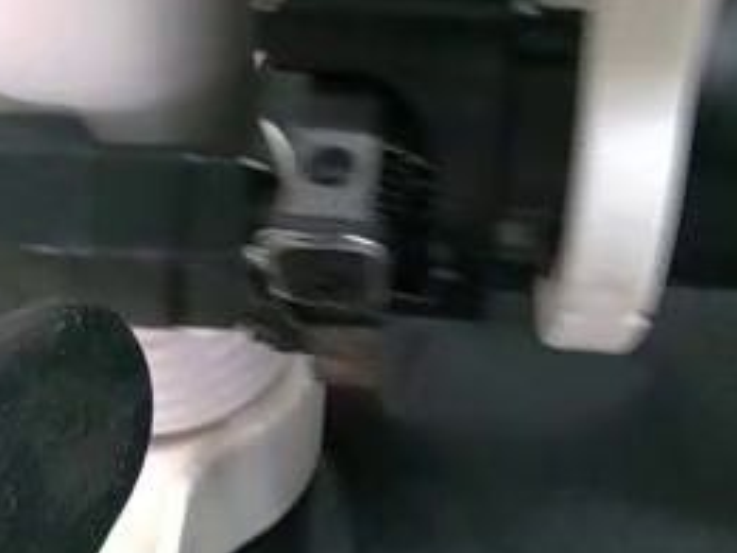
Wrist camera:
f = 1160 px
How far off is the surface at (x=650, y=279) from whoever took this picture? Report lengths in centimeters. 12.9 cm
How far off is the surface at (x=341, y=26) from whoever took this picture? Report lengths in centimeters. 12.8 cm
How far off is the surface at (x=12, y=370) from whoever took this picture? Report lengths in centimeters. 7.8 cm
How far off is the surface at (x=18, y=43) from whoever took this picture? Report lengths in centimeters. 13.2 cm
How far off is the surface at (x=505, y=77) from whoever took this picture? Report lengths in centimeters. 12.7 cm
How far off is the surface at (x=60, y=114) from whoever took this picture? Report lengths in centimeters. 13.7 cm
